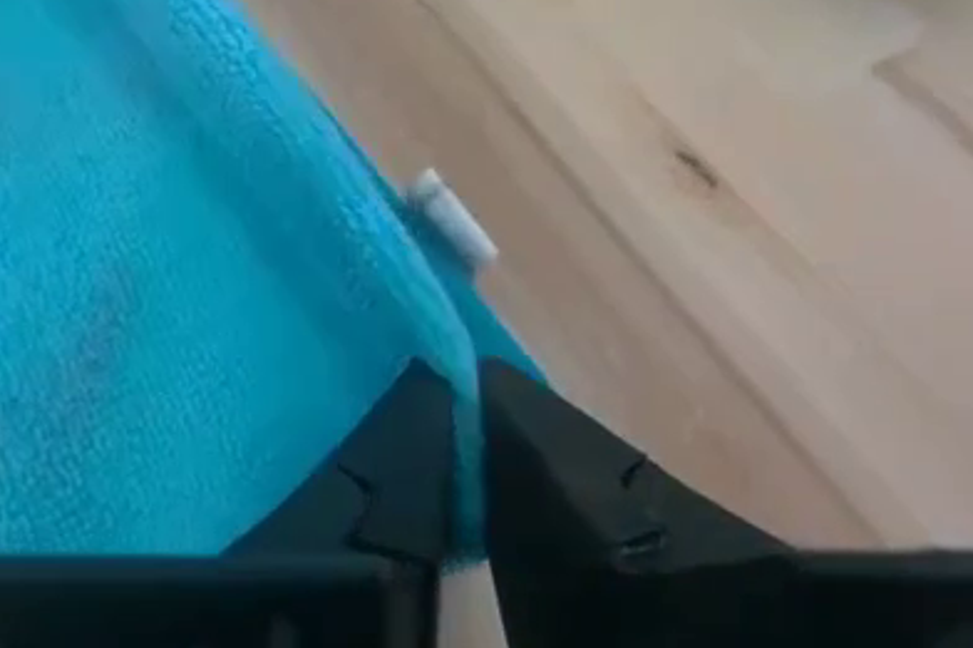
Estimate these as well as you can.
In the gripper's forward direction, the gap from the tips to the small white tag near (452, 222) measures 56 mm.
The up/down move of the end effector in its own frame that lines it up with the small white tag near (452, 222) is 5 mm up.
